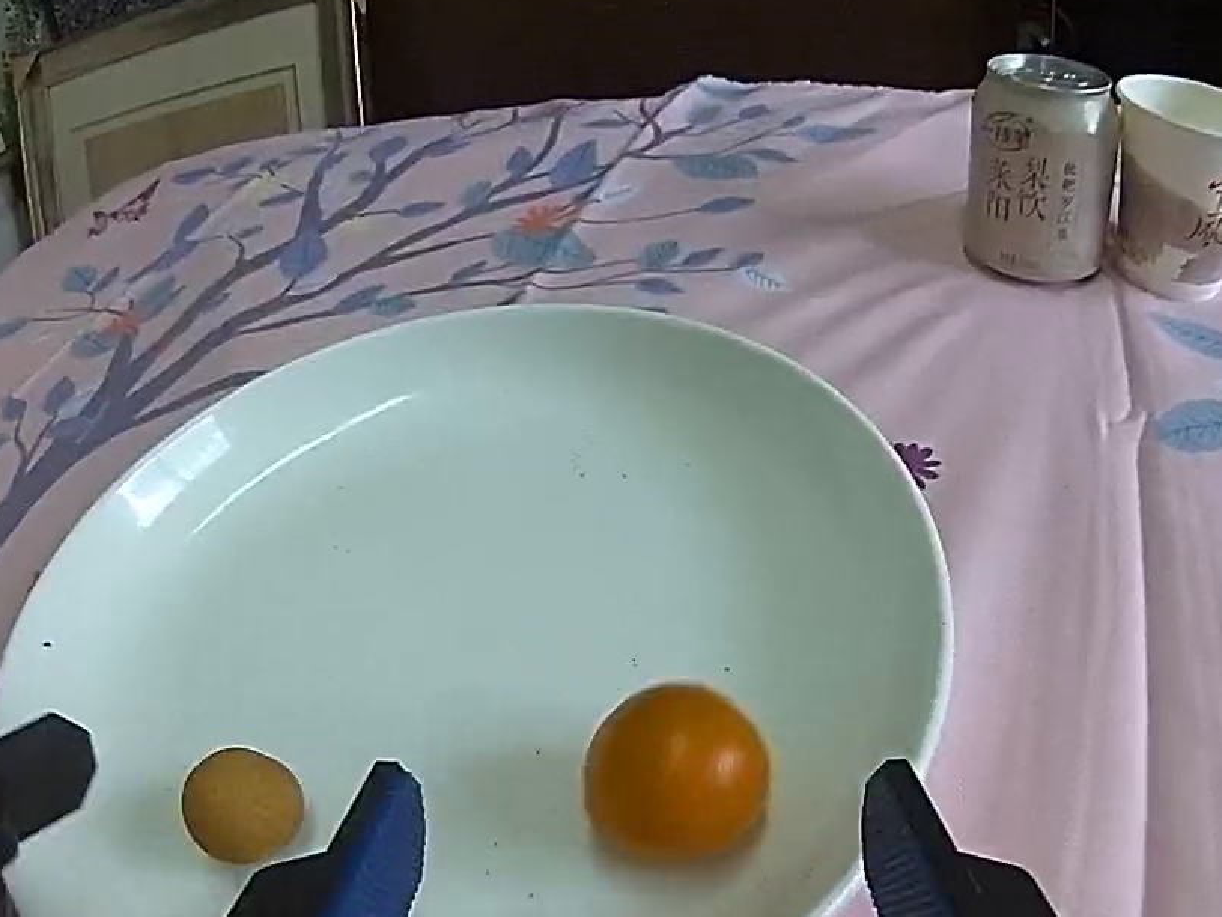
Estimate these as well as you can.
If the arm reached for the image centre instead of the paper cup, which way would it need to shift to reach the paper cup, left or right?
right
A sideways reach starts at the paper cup and ends at the orange at column 679, row 759. Which image direction is that, right or left?
left
Suppose the gripper picks items starting from the bottom of the frame and working up. Which of the paper cup or the orange at column 679, row 759 does it pick first?
the orange
With depth measured from the camera, does `depth(the orange at column 679, row 759) < depth(the paper cup)` hold?
yes
